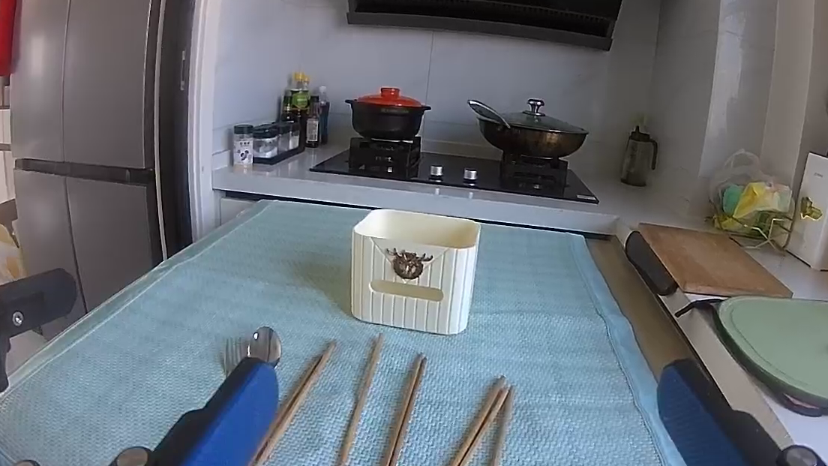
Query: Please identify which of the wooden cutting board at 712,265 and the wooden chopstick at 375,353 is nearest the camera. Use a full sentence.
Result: Of the wooden cutting board at 712,265 and the wooden chopstick at 375,353, the lower depth value goes to the wooden chopstick.
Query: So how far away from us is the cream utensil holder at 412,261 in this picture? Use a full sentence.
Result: From where the picture was taken, the cream utensil holder at 412,261 is about 0.566 m away.
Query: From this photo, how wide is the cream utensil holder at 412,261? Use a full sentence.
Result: Edge to edge, the cream utensil holder at 412,261 spans 0.157 m.
